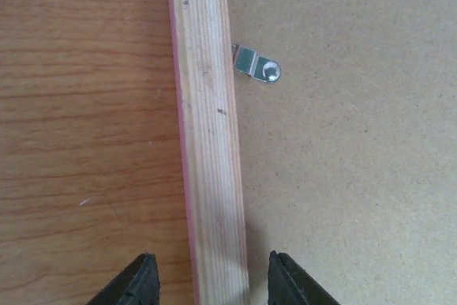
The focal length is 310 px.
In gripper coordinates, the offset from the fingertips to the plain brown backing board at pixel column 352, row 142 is 50 millimeters right, 30 millimeters up and 33 millimeters forward.
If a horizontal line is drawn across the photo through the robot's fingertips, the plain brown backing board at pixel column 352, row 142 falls above it.
